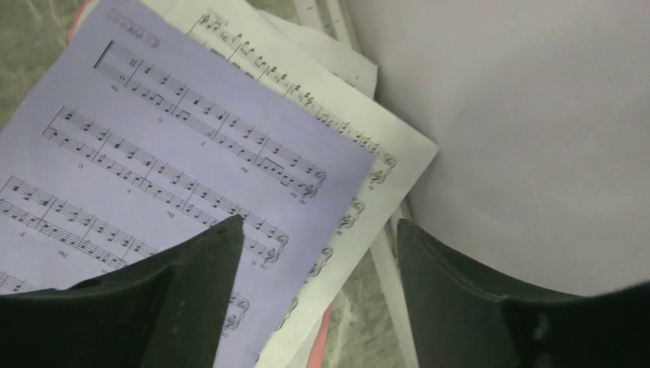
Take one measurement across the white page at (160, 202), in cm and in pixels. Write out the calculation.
Actual size ≈ 21.6 cm
Edge pixels: (16, 113), (299, 287)
Size in pixels = √((299 - 16)² + (287 - 113)²) = 332 px
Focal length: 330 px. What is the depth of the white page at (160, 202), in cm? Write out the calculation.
Distance from the camera = focal length × actual size / size in pixels = 330 × 21.6 / 332 = 21.5 cm
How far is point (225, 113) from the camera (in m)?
0.237
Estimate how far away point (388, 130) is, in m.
0.247
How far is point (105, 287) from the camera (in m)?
0.070
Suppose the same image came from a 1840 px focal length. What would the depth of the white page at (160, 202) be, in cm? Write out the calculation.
Distance from the camera = focal length × actual size / size in pixels = 1840 × 21.6 / 332 = 119.7 cm
